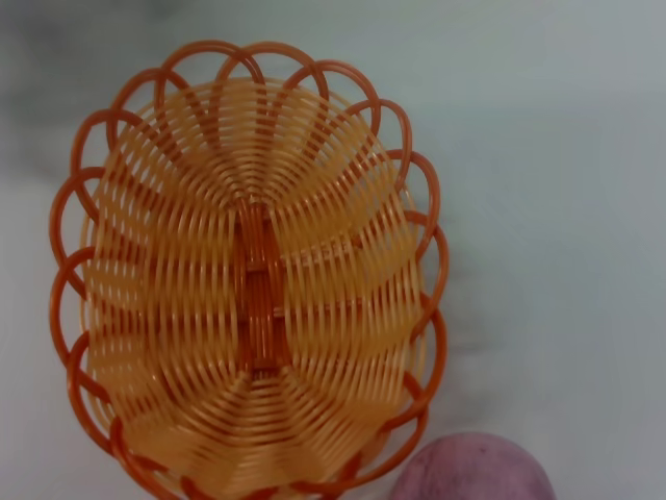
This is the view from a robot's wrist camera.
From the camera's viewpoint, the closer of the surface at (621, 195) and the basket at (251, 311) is the basket at (251, 311).
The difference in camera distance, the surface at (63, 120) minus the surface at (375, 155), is 4 cm.
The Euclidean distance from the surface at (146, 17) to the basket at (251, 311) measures 18 cm.
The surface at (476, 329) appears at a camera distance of 24 cm.
